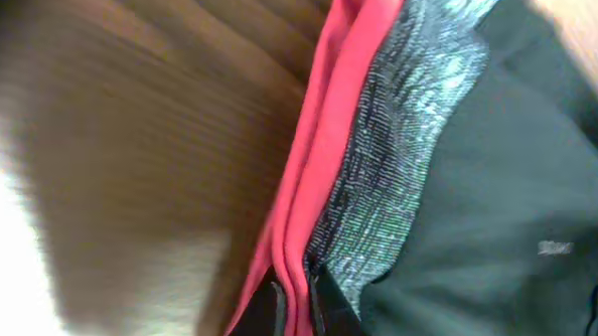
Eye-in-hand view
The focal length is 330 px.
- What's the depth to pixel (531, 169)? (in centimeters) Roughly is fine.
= 18
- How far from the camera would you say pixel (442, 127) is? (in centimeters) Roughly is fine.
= 14
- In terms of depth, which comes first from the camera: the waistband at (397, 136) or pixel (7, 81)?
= pixel (7, 81)
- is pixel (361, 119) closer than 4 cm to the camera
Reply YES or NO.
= NO.
